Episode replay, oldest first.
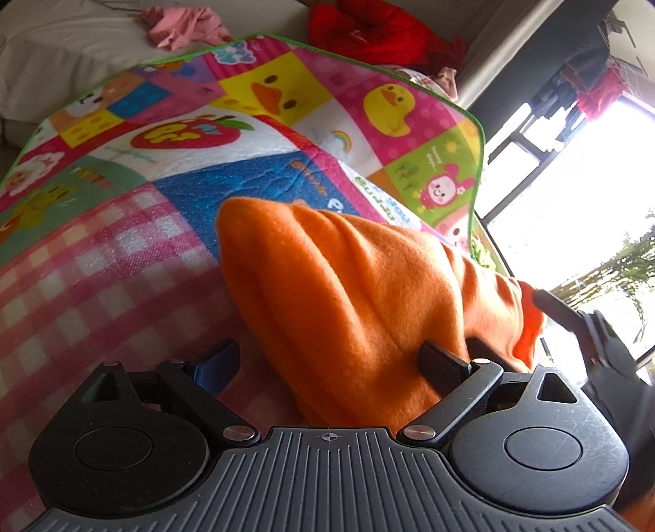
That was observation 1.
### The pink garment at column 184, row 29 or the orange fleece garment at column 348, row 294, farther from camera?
The pink garment

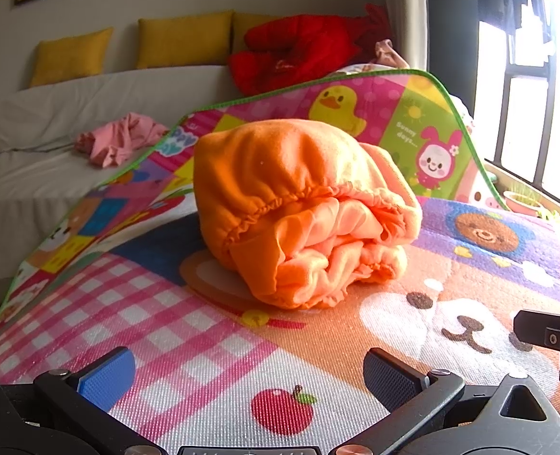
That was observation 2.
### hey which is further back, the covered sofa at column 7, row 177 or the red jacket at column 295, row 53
The red jacket

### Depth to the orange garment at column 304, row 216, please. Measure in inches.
8.6 inches

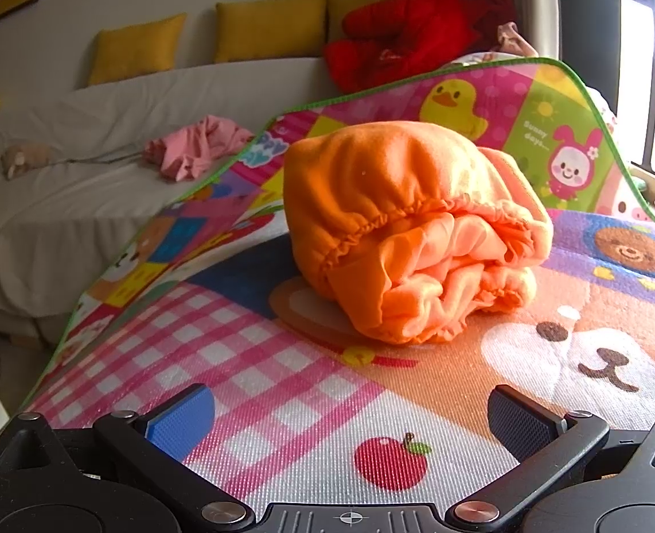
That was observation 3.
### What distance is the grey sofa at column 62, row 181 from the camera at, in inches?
41.5 inches

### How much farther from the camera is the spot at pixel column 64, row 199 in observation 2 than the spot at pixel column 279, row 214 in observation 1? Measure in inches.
23.9 inches

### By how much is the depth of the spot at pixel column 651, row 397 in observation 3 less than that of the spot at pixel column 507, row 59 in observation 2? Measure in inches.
96.2 inches

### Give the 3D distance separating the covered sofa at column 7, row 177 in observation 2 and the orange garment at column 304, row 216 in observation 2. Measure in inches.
40.7 inches

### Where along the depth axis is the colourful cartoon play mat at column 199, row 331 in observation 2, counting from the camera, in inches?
7.9 inches

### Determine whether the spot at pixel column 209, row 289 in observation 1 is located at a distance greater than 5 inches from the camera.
Yes

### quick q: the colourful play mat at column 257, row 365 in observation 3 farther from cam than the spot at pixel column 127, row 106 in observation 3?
No

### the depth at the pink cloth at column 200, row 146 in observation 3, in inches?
39.2 inches

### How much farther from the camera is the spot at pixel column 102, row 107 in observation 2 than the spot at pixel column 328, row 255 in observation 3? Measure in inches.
38.4 inches

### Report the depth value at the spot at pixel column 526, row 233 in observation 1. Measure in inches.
94.8 inches

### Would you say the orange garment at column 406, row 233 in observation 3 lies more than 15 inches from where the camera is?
No

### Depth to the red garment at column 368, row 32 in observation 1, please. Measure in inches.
31.5 inches

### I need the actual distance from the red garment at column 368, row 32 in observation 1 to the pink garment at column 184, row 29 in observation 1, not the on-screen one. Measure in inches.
23.5 inches

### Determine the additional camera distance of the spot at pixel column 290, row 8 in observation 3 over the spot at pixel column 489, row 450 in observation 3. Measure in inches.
43.9 inches

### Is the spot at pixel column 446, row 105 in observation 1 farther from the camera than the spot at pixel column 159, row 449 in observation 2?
Yes

